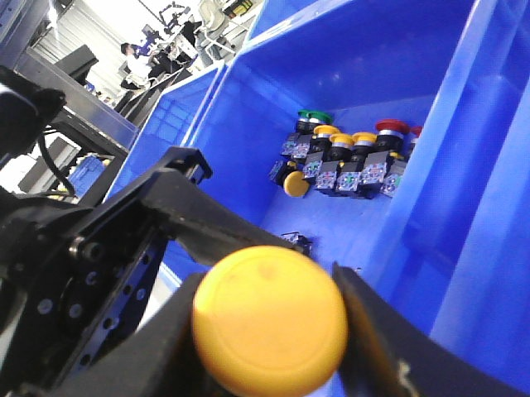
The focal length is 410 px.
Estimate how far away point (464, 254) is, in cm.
17.1
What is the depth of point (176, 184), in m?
0.176
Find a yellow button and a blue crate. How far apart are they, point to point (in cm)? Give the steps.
Yellow button: at (271, 326), depth: about 9.1 cm
Blue crate: at (426, 268), depth: about 21.8 cm
Gap in the image plane: about 8.6 cm
Depth gap = 21.8 - 9.1 = 12.7 cm
Distance = sqrt(gap in the image plane^2 + depth gap^2) = sqrt(8.6^2 + 12.7^2) = 15.3 cm
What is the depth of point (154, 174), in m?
0.183
